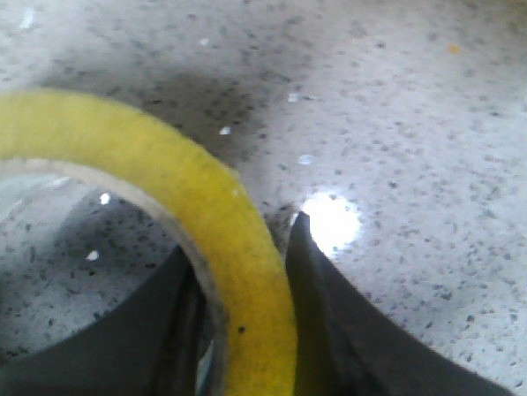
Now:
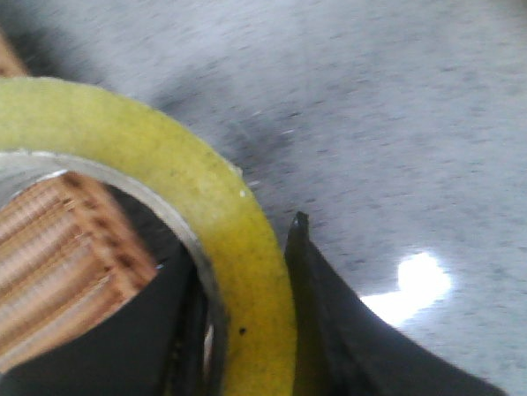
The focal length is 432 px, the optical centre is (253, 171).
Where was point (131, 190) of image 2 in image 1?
moved
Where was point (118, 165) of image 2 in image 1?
moved
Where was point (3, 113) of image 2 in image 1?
moved
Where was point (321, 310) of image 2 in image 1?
on the gripper
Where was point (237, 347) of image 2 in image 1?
moved
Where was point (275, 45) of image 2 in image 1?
out of view
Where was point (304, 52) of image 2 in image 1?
out of view
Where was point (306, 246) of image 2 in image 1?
on the gripper
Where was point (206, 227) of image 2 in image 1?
moved
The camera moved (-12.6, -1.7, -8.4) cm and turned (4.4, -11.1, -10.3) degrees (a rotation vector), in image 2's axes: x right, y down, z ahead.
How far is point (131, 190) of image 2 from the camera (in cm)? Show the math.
In image 1: it moved, so can't triangulate
Estimated depth ~ 9.2 cm
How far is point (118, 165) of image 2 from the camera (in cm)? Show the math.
In image 1: it moved, so can't triangulate
Estimated depth ~ 9.1 cm
